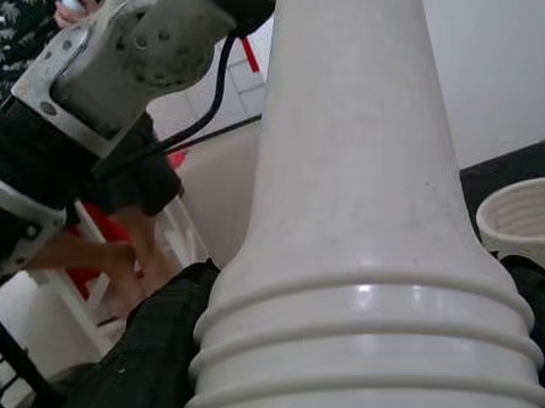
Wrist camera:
Question: Depth-wise, the surface at (59, 56) or the surface at (431, 268): which comes first?
1) the surface at (431, 268)
2) the surface at (59, 56)
Answer: 1)

Question: What is the direct line distance between the surface at (426, 194) and the surface at (420, 267)? [cm]
Answer: 1.2 centimetres.

Question: What's the depth to the surface at (426, 194)?
1) 6.7 centimetres
2) 3.2 centimetres
Answer: 1)

Question: Quick one: depth of the surface at (303, 91)?
1) 8.1 centimetres
2) 13.3 centimetres
Answer: 1)

Question: distance from camera to the surface at (420, 267)?
1) 5.9 centimetres
2) 3.1 centimetres
3) 1.6 centimetres
Answer: 1)

Question: how far away is the surface at (436, 238) from the camera in this shot
1) 9.1 centimetres
2) 6.3 centimetres
3) 4.4 centimetres
4) 13.3 centimetres
Answer: 2)

Question: Tell me if the surface at (317, 102) is beyond 10 centimetres from the camera.
1) No
2) Yes
Answer: 1)

Question: Estimate the true distance between the surface at (431, 268) and the surface at (317, 102).
1) 3.2 centimetres
2) 0.7 centimetres
3) 1.5 centimetres
Answer: 1)

